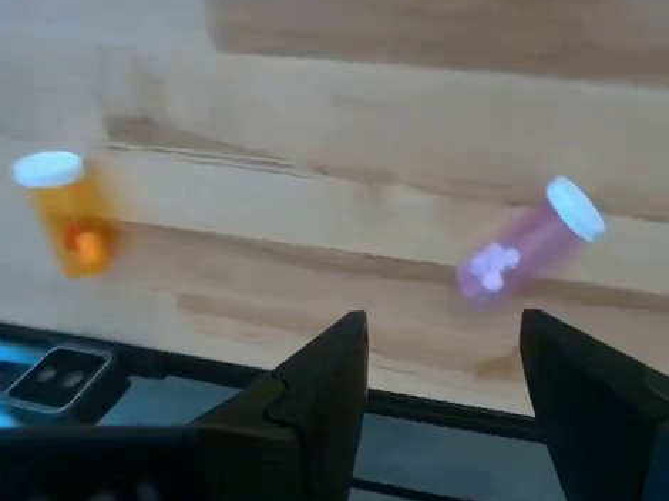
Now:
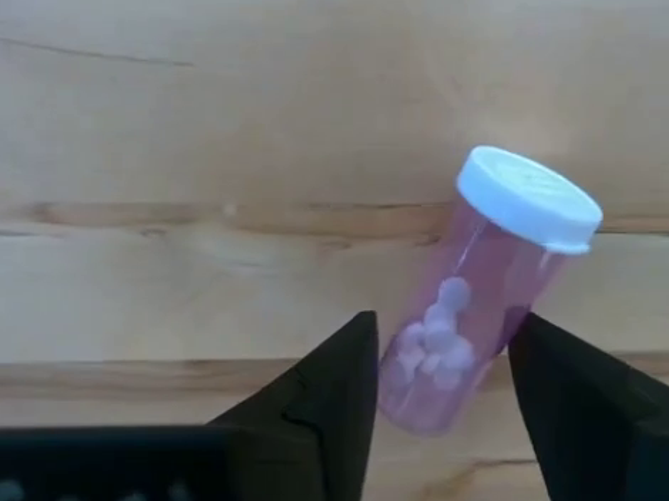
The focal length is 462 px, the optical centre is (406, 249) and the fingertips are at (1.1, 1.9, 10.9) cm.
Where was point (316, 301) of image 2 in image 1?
[443, 230]
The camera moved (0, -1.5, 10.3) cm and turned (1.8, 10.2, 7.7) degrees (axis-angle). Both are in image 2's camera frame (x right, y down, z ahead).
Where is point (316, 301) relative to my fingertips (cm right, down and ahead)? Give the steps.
Same point in image 1: (443, 230)
Lens distortion: small
With the camera's turn undone = (443, 230) rotated by (-1.8, -10.2, -7.7) degrees = (359, 245)
Parallax in y = 245 − 301 = -56 px
Pixels from centre = 245 − 249 = -4 px
Depth = (focal length × move down − pixels from centre × move ahead) ÷ parallax = (462 × (-1.5) − (-4) × 10.3) ÷ (-56) = (-693 − (-41.2)) ÷ (-56) = -651.8 ÷ (-56) = 11.6 cm
Right of the camera = (x − centre x) × depth ÷ focal length = (316 − 406) × 11.6 ÷ 462 = -2.3 cm
Down from the camera = (y − centre y) × depth ÷ focal length = (301 − 249) × 11.6 ÷ 462 = 1.3 cm
From the fingertips = (right, down, depth) − fingertips = (-2.3, 1.3, 11.6) − (1.1, 1.9, 10.9) = (-3.4, -0.6, 0.7) cm
Between the fingers? maybe
